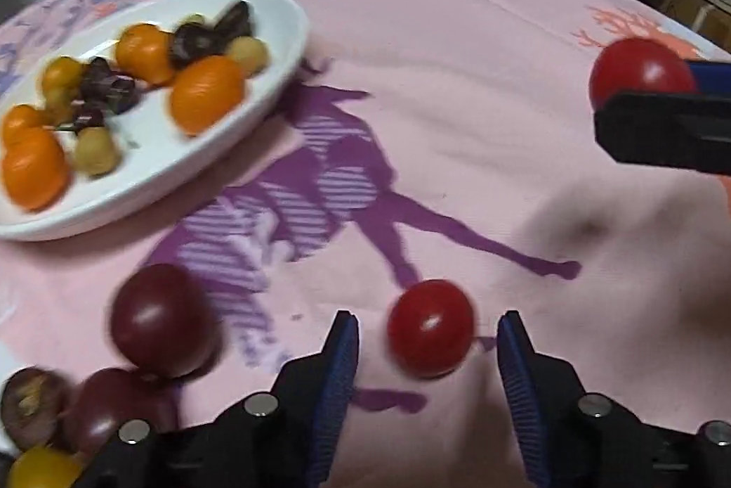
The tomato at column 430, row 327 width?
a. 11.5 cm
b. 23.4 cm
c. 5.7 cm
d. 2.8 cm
d
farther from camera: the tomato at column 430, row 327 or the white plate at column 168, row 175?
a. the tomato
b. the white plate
b
